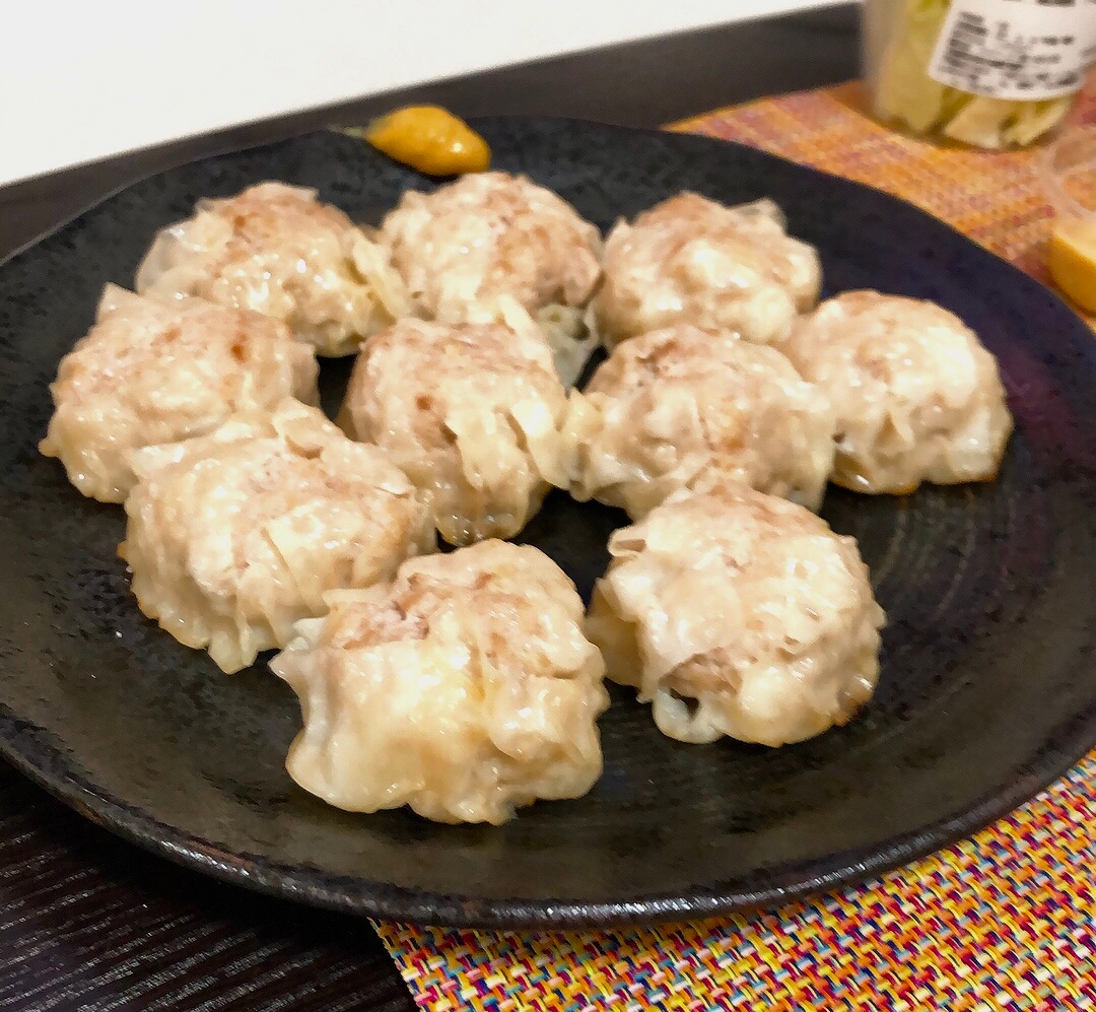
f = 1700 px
The shumai dumpling at pixel (449, 688): how wide? Round it. Tell me briefly.

roughly 5 cm

Work out how far the shumai dumpling at pixel (449, 688) is from the camera's viewpoint. Round it. Tell me briefly.

28 cm or so.

